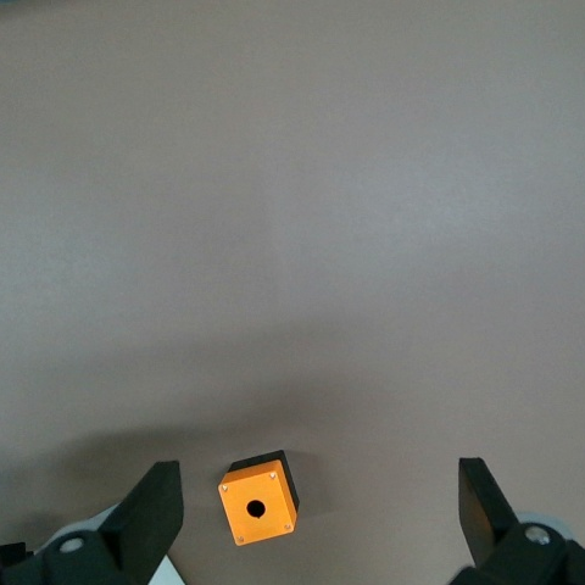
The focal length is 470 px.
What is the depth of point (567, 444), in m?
0.605
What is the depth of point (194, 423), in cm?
60.7
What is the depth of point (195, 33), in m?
0.562
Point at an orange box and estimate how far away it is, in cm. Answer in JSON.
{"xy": [260, 500], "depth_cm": 55.1}
